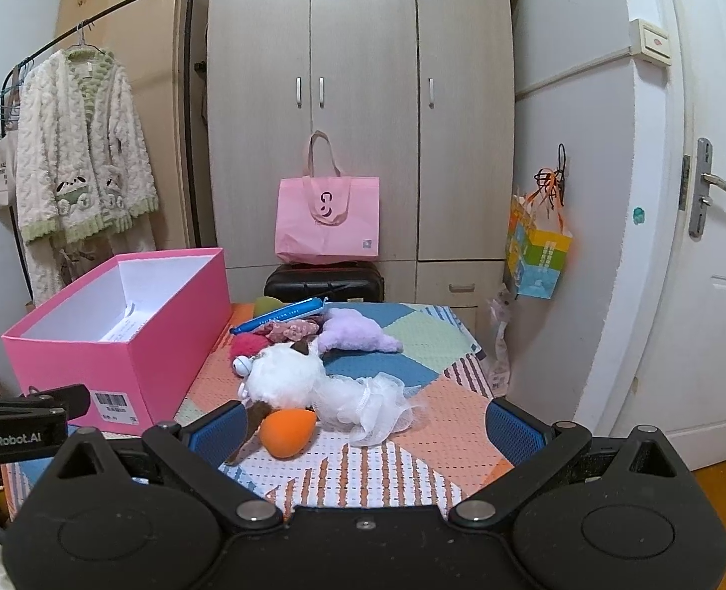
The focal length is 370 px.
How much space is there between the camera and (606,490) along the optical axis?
53mm

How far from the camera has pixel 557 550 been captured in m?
0.041

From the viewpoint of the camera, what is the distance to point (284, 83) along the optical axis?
41.39 inches

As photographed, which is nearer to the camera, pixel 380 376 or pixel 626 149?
pixel 380 376

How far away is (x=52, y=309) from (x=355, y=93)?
104.8cm

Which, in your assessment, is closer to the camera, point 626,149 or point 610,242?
point 626,149

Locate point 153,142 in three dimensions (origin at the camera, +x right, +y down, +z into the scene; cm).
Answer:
(-79.3, -59.5, 117.0)

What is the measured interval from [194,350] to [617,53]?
95.3 cm

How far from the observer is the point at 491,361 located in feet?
4.293

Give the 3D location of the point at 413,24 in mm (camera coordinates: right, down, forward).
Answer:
(162, -902, 990)

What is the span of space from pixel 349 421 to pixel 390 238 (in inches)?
39.68

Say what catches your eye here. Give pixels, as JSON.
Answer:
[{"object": "patchwork table", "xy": [424, 412]}]

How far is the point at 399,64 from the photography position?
1.048 m

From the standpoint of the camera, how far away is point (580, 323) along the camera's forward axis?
811 millimetres

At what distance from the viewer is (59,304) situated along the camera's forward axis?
0.374m

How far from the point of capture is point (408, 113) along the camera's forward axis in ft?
3.654

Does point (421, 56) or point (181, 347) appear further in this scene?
point (421, 56)

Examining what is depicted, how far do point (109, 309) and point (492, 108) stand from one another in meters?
1.238
